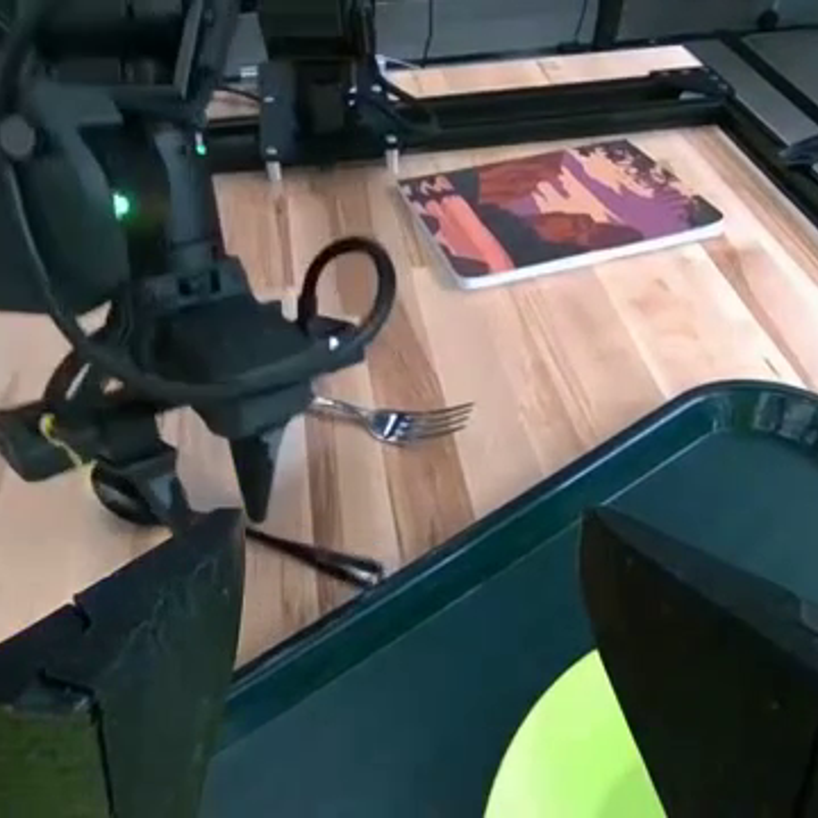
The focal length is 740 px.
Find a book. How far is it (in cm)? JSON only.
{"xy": [541, 214], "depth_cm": 59.7}
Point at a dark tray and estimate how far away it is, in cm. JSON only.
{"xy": [378, 712], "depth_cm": 33.3}
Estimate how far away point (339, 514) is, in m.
0.41
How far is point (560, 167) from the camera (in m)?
0.65
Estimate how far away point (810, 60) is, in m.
2.79
